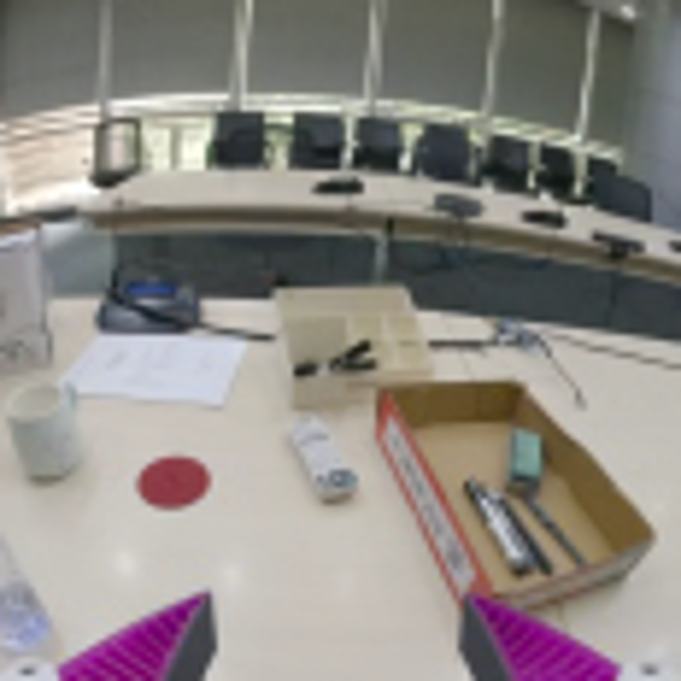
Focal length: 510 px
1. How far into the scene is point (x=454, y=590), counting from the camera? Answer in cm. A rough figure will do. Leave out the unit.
47
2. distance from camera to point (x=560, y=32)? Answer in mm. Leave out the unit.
4749
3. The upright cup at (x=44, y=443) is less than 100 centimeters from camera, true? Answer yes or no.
yes
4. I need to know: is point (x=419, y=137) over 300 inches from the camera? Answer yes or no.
no
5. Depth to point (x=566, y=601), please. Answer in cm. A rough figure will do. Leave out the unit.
46
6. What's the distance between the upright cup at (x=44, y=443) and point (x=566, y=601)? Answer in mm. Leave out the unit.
621
